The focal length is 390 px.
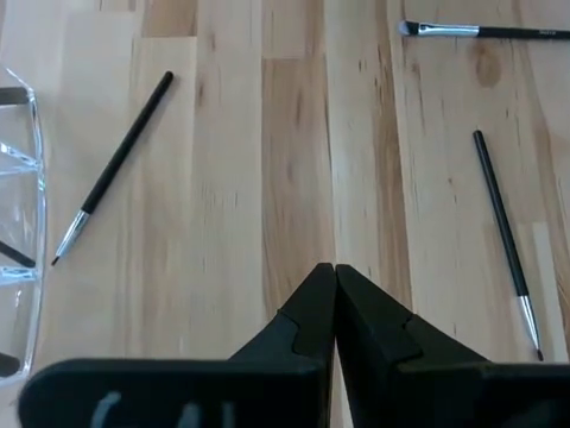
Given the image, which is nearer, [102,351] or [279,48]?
[102,351]

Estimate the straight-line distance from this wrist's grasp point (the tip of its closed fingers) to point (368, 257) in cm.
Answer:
12.3

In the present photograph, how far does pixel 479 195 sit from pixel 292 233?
11.8cm

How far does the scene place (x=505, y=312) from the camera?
0.216 meters

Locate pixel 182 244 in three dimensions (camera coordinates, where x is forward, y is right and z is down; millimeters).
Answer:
(234, -61, 18)

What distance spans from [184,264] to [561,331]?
0.731ft

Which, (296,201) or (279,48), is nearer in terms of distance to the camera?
(296,201)

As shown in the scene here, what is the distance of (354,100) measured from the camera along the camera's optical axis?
251 mm

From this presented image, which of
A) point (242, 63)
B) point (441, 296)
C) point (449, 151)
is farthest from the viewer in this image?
point (242, 63)

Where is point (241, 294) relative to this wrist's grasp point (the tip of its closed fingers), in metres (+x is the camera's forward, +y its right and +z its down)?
(0.117, -0.041, 0.026)

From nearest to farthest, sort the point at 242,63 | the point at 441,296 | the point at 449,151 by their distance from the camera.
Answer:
1. the point at 441,296
2. the point at 449,151
3. the point at 242,63

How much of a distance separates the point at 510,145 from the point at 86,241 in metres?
0.271

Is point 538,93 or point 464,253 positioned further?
point 538,93

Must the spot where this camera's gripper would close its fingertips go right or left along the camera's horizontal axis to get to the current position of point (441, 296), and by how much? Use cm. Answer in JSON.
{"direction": "right", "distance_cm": 7.6}

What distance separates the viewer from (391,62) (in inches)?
10.10

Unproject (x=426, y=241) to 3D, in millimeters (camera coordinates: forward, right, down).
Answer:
(227, 86, 17)

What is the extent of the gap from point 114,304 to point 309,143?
0.152 meters

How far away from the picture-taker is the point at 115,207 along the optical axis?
0.241 meters

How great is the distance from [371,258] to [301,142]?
85mm

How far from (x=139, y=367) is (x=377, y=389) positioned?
1.85 inches

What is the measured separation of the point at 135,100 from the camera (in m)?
0.257

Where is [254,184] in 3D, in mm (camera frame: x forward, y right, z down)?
(240, -18, -18)

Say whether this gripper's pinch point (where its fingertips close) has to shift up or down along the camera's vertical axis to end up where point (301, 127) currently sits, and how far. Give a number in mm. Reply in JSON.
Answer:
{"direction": "up", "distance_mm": 76}

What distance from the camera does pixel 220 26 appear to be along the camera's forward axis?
0.268 m

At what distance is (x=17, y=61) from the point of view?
10.53 inches

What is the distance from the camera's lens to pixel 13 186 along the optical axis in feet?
0.808

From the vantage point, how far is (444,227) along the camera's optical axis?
22.9 centimetres
